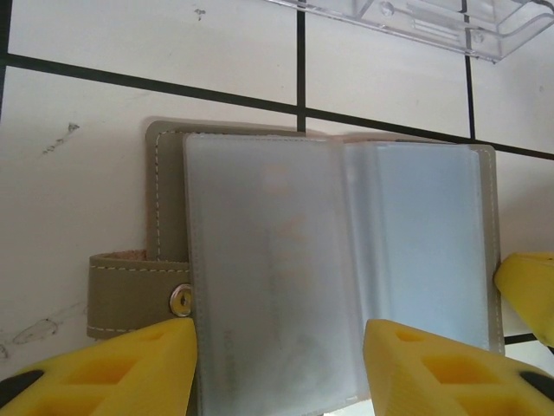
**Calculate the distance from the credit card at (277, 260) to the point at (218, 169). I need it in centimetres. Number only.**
3.7

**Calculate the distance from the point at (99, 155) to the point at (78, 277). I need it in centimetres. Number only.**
3.8

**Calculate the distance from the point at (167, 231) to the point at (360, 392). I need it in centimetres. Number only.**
9.0

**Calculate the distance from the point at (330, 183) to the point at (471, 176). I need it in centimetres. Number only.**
7.9

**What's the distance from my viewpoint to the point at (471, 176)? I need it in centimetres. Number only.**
16.1

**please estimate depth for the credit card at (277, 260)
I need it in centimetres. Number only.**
11.7

